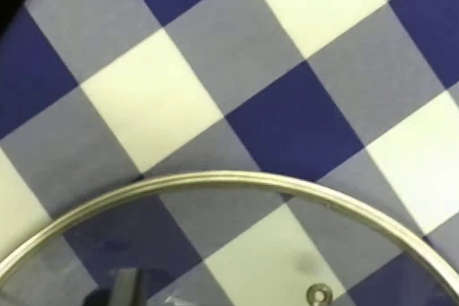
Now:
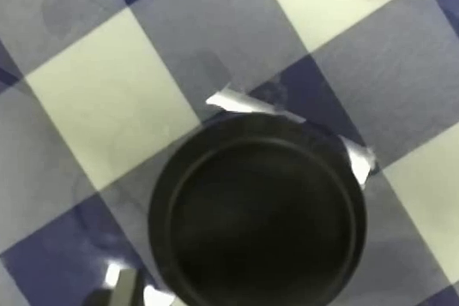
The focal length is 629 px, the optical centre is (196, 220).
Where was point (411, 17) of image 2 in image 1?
out of view
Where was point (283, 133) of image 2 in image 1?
out of view
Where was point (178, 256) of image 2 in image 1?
out of view
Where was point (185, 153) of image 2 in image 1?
out of view
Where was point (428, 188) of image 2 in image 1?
out of view
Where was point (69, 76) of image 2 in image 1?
out of view
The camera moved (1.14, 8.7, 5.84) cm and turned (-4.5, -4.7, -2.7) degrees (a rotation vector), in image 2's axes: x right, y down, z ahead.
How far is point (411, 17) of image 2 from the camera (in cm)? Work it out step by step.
Same point in image 1: out of view, so can't triangulate
Depth ≈ 19.4 cm
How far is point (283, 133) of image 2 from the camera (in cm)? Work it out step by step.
Same point in image 1: out of view, so can't triangulate
Depth ≈ 15.5 cm
